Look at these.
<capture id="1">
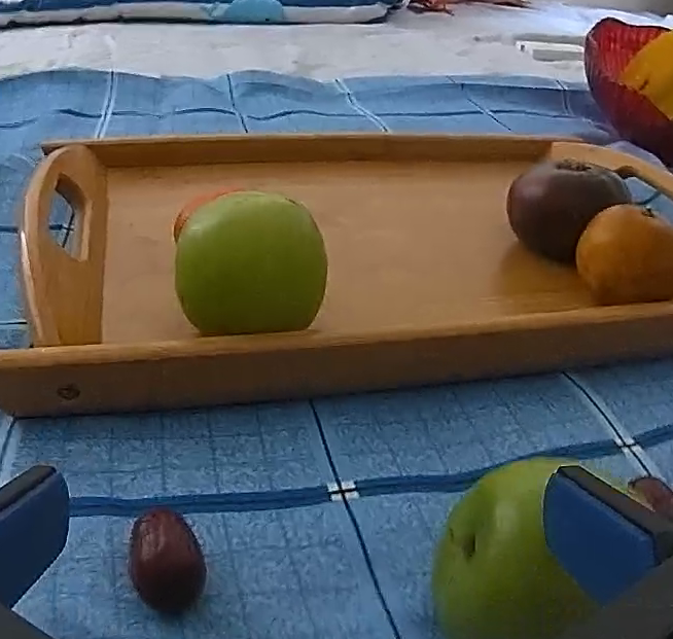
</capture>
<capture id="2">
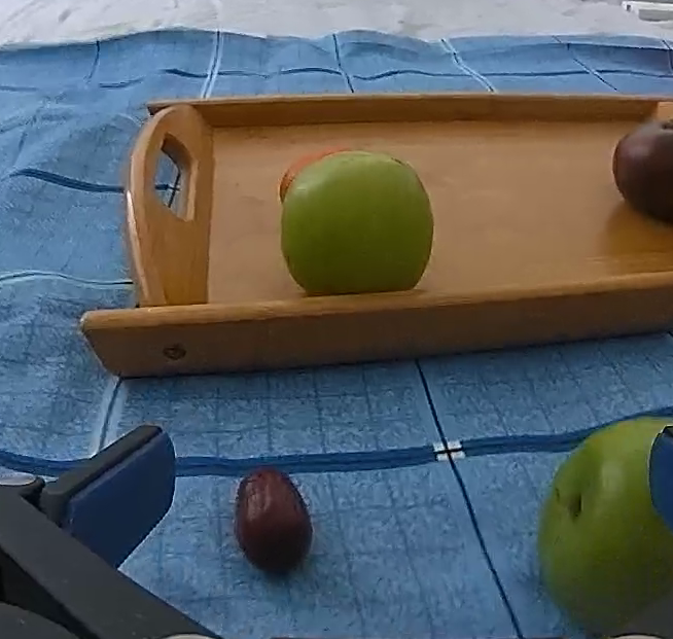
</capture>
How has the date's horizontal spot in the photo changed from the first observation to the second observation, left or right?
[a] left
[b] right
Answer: b
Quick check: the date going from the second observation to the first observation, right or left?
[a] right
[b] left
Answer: b
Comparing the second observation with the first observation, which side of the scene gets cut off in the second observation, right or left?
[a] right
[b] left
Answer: a
